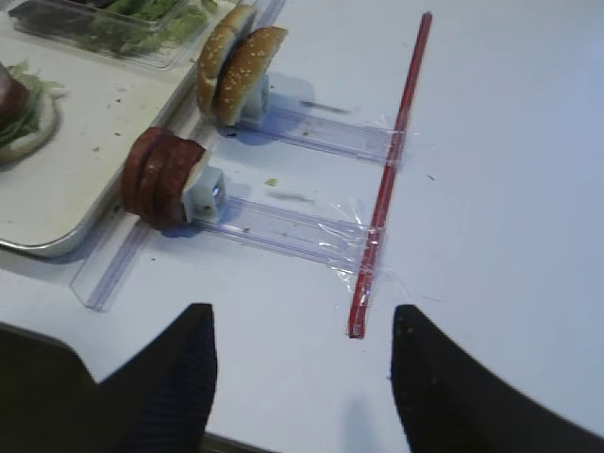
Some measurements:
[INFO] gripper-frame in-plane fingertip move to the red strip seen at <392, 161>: Right: 3.0 in; down: 1.4 in
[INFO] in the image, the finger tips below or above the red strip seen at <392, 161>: Below
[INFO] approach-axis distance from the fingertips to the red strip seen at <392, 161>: 10.9 in
